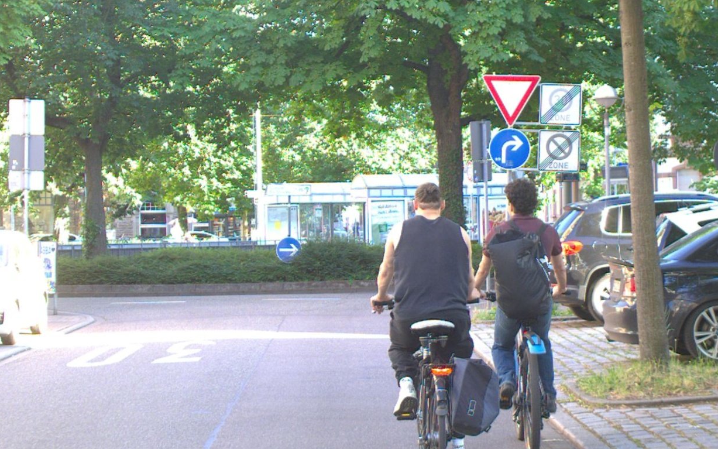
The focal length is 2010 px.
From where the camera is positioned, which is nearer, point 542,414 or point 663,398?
point 542,414

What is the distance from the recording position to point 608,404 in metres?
15.5

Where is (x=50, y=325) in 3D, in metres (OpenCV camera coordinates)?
(-4.31, 1.41, 28.00)

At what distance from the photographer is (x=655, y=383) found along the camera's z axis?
16.0 meters

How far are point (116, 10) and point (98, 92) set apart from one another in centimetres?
562

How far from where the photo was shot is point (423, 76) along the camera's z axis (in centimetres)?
4665

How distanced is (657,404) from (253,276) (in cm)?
3082

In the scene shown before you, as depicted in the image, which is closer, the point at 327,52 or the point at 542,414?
the point at 542,414

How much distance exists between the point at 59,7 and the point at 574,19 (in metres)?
11.6

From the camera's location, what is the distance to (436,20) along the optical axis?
2016 inches

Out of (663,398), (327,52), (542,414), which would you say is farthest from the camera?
(327,52)

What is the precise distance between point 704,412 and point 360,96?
35119mm

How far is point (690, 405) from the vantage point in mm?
15115

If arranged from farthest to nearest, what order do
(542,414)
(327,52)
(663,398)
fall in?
(327,52) > (663,398) > (542,414)

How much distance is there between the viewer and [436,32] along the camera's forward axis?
1787 inches

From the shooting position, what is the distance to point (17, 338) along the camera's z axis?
27.2m

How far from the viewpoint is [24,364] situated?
22771 mm

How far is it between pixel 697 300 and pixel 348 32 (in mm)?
29257

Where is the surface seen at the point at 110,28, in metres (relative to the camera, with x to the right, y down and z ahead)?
(-5.74, -4.51, 46.42)

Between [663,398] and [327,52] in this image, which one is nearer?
[663,398]

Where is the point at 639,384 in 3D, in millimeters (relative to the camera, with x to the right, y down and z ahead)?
(2243, 1272, 16045)

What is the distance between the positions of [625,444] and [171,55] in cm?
3437

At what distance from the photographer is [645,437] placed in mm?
13579
